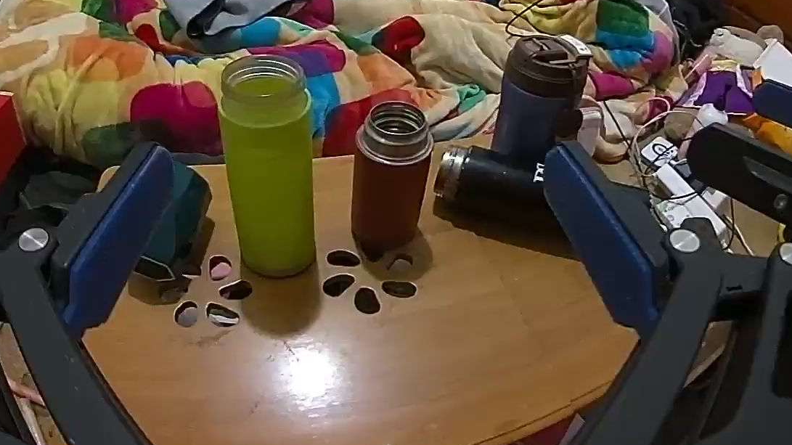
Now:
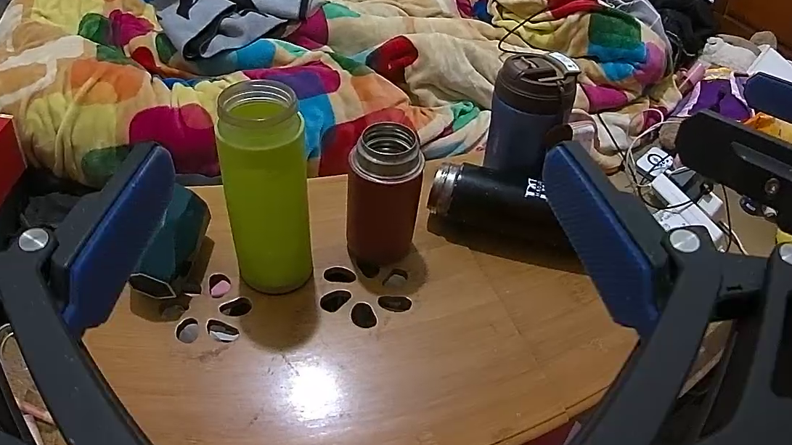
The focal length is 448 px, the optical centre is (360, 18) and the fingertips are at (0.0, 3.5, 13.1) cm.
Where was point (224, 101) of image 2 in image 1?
[228, 77]
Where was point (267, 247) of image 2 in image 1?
[269, 229]
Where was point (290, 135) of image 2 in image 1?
[296, 112]
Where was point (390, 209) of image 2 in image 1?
[397, 191]
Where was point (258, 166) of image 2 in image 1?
[262, 144]
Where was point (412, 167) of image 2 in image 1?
[420, 148]
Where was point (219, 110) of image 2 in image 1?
[223, 86]
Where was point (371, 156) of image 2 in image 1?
[379, 136]
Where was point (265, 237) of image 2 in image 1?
[267, 219]
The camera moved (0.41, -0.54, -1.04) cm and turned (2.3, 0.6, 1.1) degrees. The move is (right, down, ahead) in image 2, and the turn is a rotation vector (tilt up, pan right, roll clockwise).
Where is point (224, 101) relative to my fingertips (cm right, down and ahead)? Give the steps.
Match in image 1: (228, 77)
Lens distortion: small
Without the rotation = (228, 77) rotated by (-2.3, -0.6, -1.1) degrees = (223, 98)
Shift in y = 98 − 101 = -3 px, too small to triangulate
Depth by eye ≈ 28.0 cm
Right of the camera ≈ -8.9 cm
Down from the camera ≈ 5.5 cm
From the fingertips = (right, down, depth) − fingertips = (-8.9, 5.5, 28.0) − (0.0, 3.5, 13.1) = (-8.9, 2.0, 14.9) cm
Between the fingers? no
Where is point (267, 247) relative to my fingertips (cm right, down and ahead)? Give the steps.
Match in image 1: (269, 229)
Lens distortion: too large to triangulate
Depth by eye ≈ 30.3 cm
Right of the camera ≈ -7.1 cm
Down from the camera ≈ 17.4 cm
From the fingertips = (right, down, depth) − fingertips = (-7.1, 17.4, 30.3) − (0.0, 3.5, 13.1) = (-7.1, 13.9, 17.2) cm
Between the fingers? no
